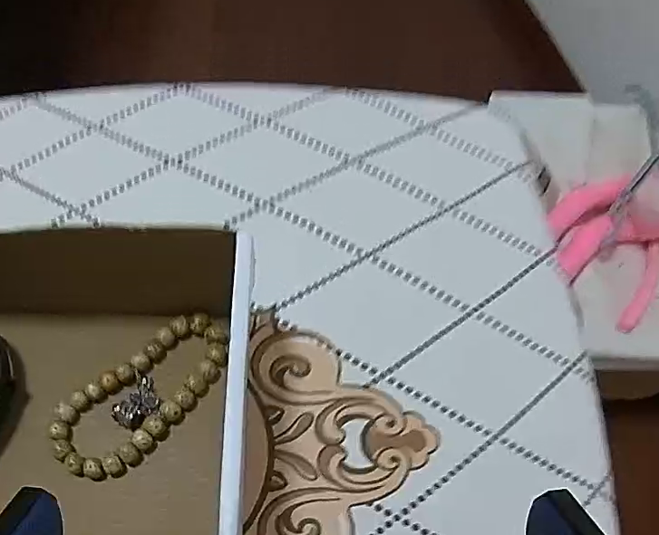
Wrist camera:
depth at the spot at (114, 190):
29.9 centimeters
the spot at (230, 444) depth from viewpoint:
16.5 centimeters
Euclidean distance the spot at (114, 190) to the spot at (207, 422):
14.7 centimeters
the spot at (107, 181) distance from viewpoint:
30.2 centimeters
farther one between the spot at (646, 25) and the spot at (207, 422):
the spot at (646, 25)
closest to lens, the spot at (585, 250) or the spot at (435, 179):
the spot at (435, 179)
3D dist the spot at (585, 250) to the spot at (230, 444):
56.3 centimeters
